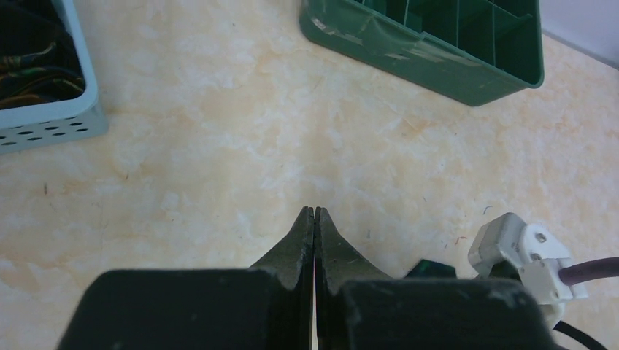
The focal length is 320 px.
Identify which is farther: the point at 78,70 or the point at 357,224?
the point at 357,224

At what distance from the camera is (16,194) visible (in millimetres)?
235

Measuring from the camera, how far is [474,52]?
1.333ft

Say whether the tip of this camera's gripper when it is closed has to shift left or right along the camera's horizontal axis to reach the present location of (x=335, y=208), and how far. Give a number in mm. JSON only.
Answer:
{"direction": "right", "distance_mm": 22}

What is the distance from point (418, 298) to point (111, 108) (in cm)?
31.2

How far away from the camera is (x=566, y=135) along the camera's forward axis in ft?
1.715

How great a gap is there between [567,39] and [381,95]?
48.1 cm

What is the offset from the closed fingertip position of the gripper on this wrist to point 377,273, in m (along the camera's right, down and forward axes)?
(0.015, 0.005, -0.073)

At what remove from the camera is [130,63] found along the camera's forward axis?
0.285 metres

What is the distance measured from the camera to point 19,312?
22.2cm

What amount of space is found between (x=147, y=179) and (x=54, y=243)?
0.079 m

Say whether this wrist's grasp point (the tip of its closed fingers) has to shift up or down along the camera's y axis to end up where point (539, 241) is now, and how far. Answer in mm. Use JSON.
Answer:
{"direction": "down", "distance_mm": 20}

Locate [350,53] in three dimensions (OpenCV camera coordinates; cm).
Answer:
(4.2, -14.3, 37.0)

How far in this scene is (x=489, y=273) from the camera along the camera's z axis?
177 millimetres

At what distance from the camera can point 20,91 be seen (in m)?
0.207

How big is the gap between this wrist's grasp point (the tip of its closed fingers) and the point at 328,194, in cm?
18.5

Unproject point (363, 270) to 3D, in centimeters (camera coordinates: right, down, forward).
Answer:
(1.2, 2.4, 7.9)

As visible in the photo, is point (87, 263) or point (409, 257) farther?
point (409, 257)

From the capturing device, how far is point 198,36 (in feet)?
1.033

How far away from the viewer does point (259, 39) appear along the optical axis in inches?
13.41

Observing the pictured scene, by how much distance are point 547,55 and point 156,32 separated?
62.7 cm

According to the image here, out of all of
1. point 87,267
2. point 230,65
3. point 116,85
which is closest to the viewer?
point 87,267

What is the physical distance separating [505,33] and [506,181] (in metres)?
0.207

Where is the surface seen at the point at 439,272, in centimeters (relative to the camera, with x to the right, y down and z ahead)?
(14.4, 11.3, 36.3)

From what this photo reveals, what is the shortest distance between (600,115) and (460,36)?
369mm

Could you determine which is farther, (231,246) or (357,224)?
(357,224)

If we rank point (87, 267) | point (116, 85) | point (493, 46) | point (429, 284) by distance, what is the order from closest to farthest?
point (429, 284), point (87, 267), point (116, 85), point (493, 46)
